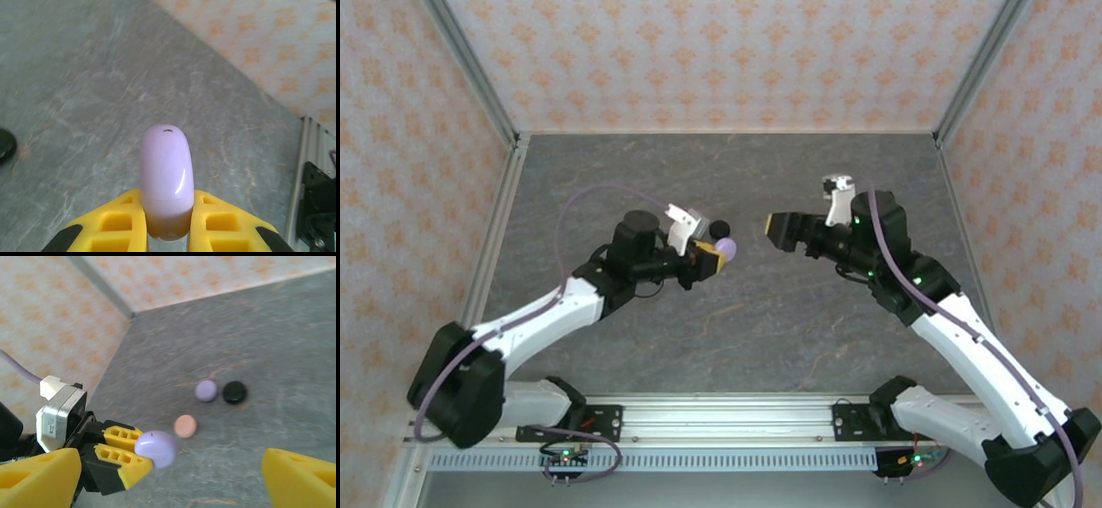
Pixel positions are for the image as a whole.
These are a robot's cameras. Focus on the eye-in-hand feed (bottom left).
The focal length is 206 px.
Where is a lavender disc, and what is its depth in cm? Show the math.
Pixel: (206, 390)
Opposite edges: (195, 391), (217, 391)
Size in pixels = 217 − 195 = 22 px
Real size ≈ 5.1 cm
Depth = focal length × real size / size in pixels = 206 × 5.1 / 22 = 47.8 cm
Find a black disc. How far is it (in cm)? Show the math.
Pixel: (234, 392)
Opposite edges: (223, 392), (247, 392)
Size in pixels = 247 − 223 = 24 px
Real size ≈ 4.6 cm
Depth = focal length × real size / size in pixels = 206 × 4.6 / 24 = 39.5 cm
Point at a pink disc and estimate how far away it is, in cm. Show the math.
Pixel: (185, 426)
Opposite edges: (185, 414), (185, 438)
Size in pixels = 438 − 414 = 24 px
Real size ≈ 4.8 cm
Depth = focal length × real size / size in pixels = 206 × 4.8 / 24 = 41.2 cm
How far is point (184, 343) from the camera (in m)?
0.591
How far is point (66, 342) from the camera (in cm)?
74.0
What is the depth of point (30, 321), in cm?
65.3
